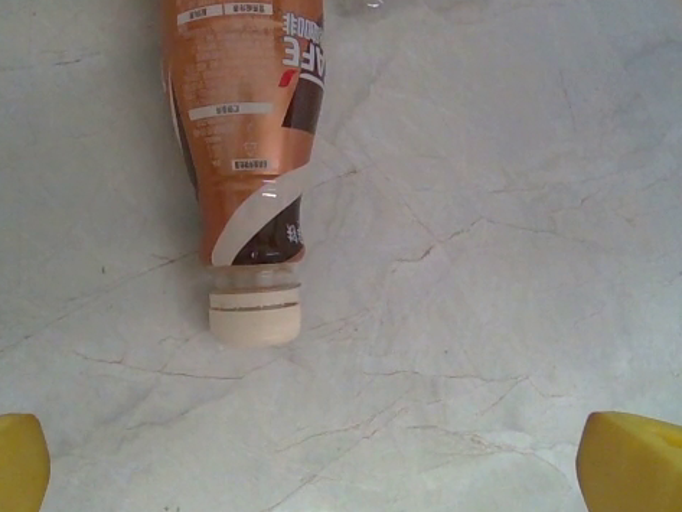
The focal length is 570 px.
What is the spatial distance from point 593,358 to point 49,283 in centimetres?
29.2

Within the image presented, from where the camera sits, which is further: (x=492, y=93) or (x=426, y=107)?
(x=492, y=93)

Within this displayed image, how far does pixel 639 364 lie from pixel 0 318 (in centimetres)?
35.1

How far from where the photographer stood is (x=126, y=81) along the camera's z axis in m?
0.20

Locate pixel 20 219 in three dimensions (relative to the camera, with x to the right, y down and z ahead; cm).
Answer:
(-10.5, -1.2, 17.8)

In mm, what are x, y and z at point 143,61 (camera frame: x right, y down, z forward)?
(-76, -75, 210)

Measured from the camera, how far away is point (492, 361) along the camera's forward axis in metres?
0.29

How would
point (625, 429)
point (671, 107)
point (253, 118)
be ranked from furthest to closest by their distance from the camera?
point (671, 107)
point (253, 118)
point (625, 429)

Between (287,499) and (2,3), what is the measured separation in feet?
0.68

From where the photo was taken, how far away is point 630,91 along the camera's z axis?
0.41 metres

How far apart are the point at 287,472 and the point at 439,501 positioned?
79 millimetres

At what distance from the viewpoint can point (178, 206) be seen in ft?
0.69

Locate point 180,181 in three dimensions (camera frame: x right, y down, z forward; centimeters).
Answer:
(-6.1, -2.9, 21.1)

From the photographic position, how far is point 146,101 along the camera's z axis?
8.19 inches

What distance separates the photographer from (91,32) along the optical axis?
0.655 ft

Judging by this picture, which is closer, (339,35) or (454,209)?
(339,35)

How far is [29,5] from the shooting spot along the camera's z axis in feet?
0.62

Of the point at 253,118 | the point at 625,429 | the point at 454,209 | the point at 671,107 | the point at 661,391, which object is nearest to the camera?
the point at 625,429

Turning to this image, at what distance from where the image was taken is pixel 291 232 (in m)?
0.19

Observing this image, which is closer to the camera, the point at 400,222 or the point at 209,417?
the point at 209,417

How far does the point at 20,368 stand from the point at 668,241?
40.6 centimetres

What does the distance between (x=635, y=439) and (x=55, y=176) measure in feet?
0.59

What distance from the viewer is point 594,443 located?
93 millimetres
